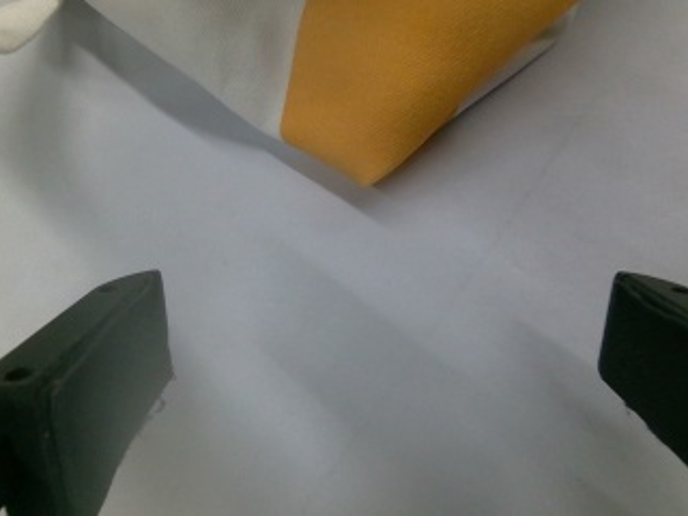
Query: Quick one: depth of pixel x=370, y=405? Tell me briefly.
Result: Seen from the camera, pixel x=370, y=405 lies at a depth of 11.8 cm.
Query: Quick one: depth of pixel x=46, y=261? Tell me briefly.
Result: Seen from the camera, pixel x=46, y=261 lies at a depth of 14.4 cm.
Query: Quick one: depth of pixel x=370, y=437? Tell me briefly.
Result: Seen from the camera, pixel x=370, y=437 lies at a depth of 11.6 cm.
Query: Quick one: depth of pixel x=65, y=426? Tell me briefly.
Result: Seen from the camera, pixel x=65, y=426 lies at a depth of 6.0 cm.
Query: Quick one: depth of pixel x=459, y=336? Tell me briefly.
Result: Seen from the camera, pixel x=459, y=336 lies at a depth of 12.2 cm.
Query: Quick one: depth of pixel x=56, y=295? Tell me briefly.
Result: Seen from the camera, pixel x=56, y=295 lies at a depth of 14.0 cm.
